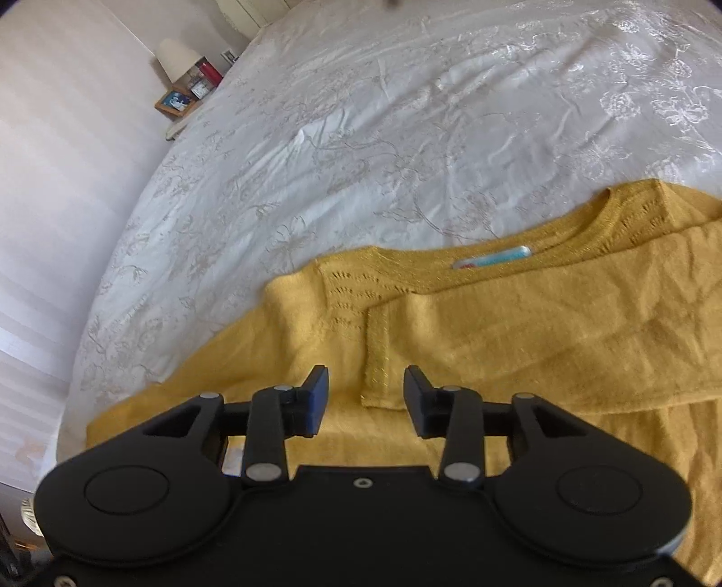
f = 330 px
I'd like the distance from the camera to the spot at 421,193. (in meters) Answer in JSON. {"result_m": 0.310}
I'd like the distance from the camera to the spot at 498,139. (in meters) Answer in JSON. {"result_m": 0.296}
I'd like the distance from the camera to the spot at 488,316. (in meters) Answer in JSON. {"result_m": 0.224}
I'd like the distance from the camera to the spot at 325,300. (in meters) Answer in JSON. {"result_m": 0.295}
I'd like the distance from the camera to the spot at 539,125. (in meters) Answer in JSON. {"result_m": 0.281}
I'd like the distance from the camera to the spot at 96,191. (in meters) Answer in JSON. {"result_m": 1.067}
